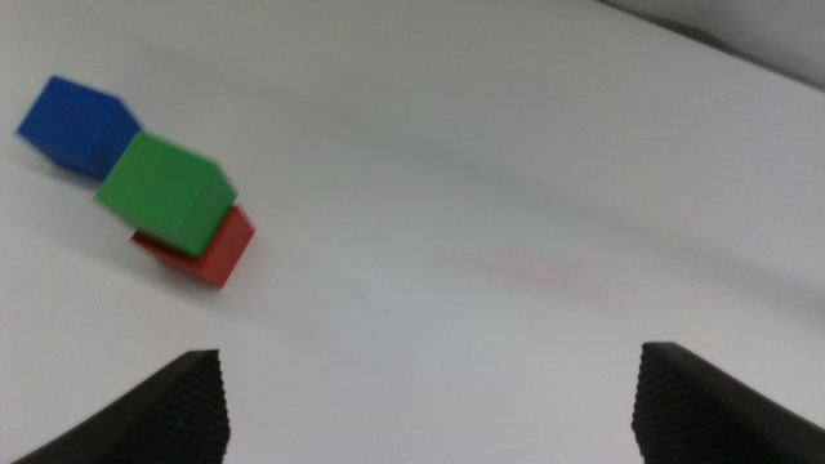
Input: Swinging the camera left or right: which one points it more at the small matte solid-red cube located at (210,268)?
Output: left
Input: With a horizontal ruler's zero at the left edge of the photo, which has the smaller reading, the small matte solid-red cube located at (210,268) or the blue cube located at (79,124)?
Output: the blue cube
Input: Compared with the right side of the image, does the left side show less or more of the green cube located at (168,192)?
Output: more
